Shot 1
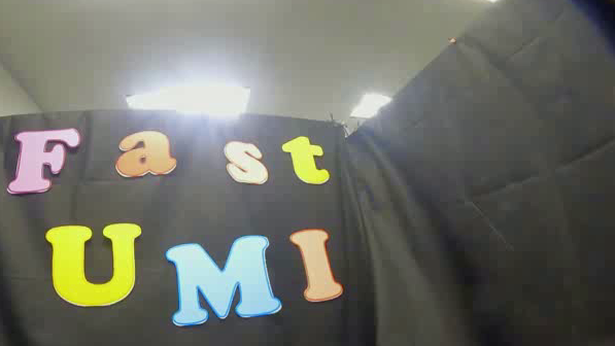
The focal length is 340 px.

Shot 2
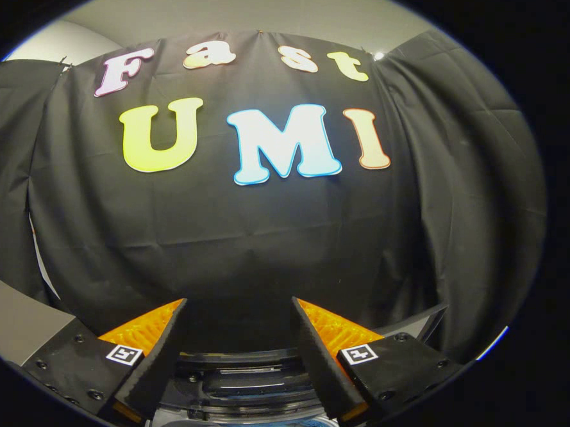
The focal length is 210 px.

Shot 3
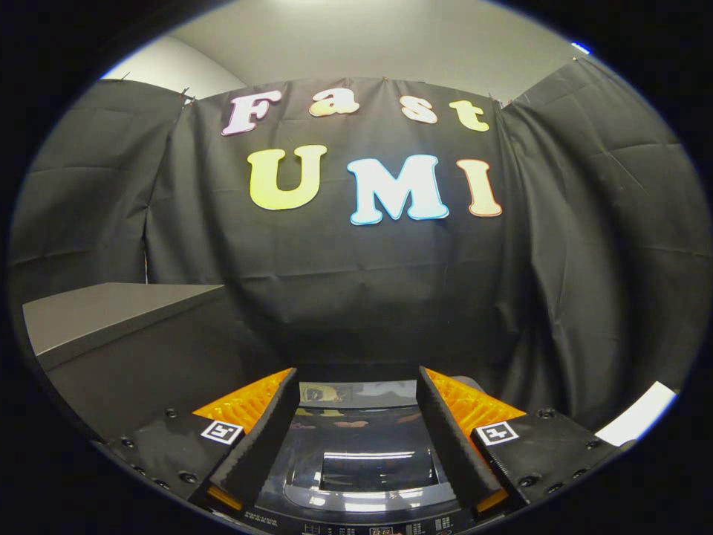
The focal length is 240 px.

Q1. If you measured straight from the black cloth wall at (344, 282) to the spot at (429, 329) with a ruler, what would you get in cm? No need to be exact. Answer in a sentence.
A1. It comes to 37 cm.

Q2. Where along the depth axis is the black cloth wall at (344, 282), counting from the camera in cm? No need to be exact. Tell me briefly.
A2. 82 cm from the camera.

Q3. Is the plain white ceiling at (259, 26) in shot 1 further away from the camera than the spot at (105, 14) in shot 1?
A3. yes

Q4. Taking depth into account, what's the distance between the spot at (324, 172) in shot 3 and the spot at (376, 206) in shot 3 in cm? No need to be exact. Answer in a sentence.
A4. I get 25 cm.

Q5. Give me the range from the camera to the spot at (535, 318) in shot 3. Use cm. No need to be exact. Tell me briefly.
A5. Estimated at 73 cm.

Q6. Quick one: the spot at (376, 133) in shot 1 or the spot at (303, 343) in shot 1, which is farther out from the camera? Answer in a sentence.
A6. The spot at (376, 133) in shot 1 is farther.

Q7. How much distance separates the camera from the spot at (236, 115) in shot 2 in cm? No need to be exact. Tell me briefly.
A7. Estimated at 62 cm.

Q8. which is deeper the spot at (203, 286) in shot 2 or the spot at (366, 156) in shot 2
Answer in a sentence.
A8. The spot at (366, 156) in shot 2 is the more distant one.

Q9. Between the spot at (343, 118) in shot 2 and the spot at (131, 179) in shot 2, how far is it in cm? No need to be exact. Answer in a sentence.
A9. I get 81 cm.

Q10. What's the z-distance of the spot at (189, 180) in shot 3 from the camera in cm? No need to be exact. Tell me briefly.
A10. 77 cm or so.

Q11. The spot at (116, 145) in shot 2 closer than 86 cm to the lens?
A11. yes

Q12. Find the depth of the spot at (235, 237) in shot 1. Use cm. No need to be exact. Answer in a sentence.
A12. Its depth is about 110 cm.

